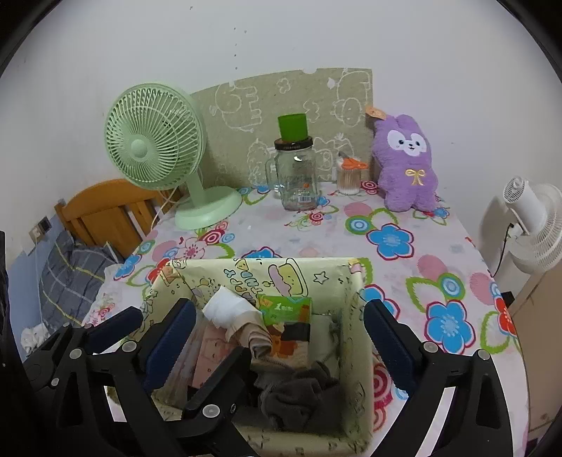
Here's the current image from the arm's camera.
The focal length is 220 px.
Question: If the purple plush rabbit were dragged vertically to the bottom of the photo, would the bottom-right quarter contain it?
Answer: Yes.

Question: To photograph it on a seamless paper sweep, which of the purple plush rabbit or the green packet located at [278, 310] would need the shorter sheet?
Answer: The green packet.

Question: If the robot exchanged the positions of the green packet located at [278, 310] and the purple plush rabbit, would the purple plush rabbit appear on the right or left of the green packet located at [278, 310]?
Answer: Left.

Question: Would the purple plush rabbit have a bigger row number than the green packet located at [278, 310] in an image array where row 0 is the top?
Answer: No.

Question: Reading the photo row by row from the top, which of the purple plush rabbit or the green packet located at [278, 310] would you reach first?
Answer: The purple plush rabbit.

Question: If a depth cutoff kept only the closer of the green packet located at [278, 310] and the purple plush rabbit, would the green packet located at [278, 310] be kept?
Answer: Yes.

